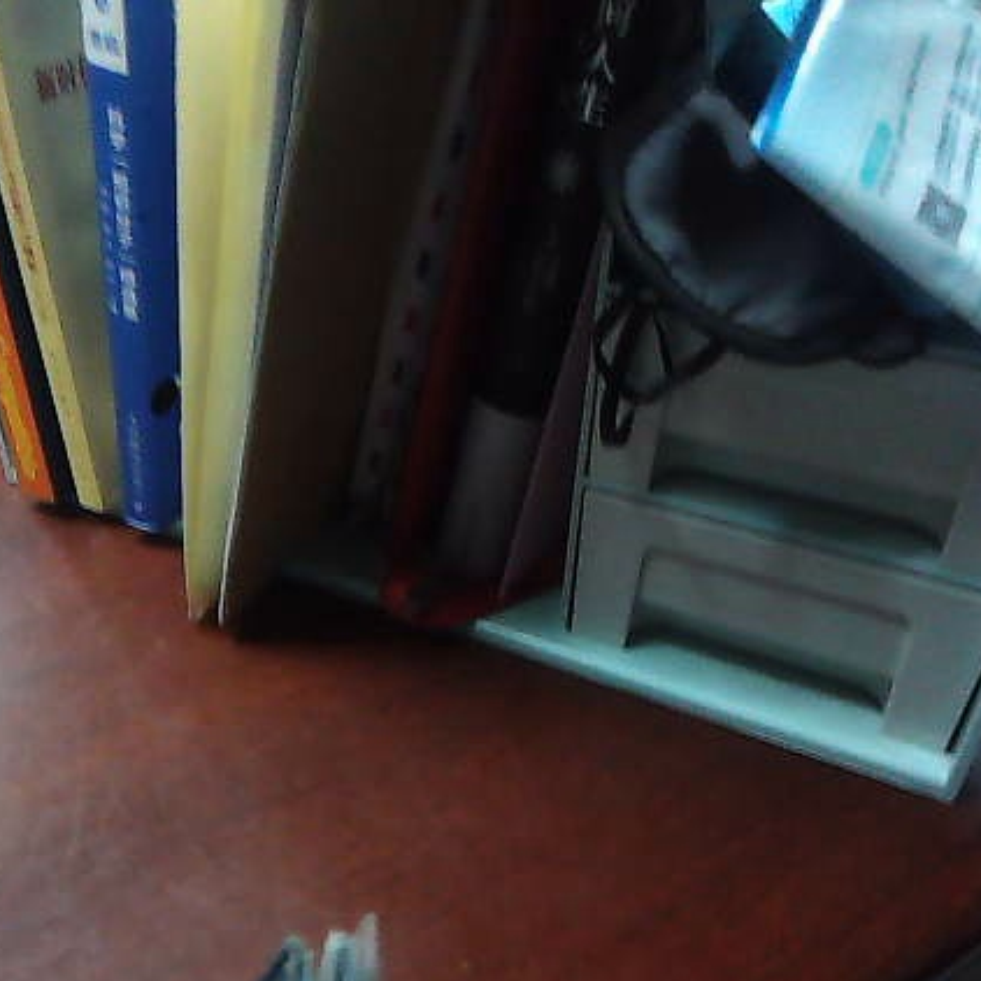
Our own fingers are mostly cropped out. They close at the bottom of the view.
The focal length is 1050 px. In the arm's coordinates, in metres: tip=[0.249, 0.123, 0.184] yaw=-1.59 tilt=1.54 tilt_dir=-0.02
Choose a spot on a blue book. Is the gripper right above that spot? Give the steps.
Blue book: at (126, 138)
Spot straight below the gripper: below the image
Offset right in the image ≈ -0.076 m
Offset up in the image ≈ 0.257 m
Image right, in the arm's axes = (cos(yaw), sin(yaw)) = (cos(-1.59), sin(-1.59)) = (-0.019, -1.000)
Image up, in the arm's axes = (-sin(yaw), cos(yaw)) = (1.000, -0.019)
Move = offset right × image right + offset up × image up = -0.076 × (-0.019, -1.000) + 0.257 × (1.000, -0.019) = (0.258, 0.071) m
Target = tip + move = (0.249, 0.123) + (0.258, 0.071) = (0.507, 0.194) m
Distance to move = √(0.258² + 0.071²) = 0.268 m
Lined up (within 0.02 m)? 0.268 ≥ 0.02, so no
